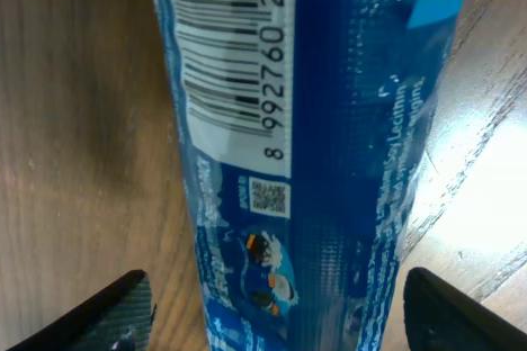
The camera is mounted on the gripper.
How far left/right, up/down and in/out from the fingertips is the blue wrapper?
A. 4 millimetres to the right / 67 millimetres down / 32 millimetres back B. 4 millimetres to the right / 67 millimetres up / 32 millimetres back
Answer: B
